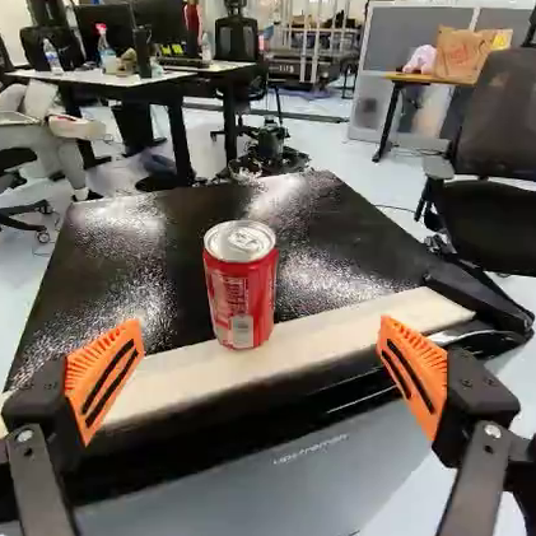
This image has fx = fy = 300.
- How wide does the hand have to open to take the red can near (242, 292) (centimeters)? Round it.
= 5
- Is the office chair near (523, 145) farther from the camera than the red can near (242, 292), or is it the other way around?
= office chair
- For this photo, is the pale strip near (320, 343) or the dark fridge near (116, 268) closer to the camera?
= pale strip
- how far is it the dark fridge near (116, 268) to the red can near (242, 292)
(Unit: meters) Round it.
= 0.20
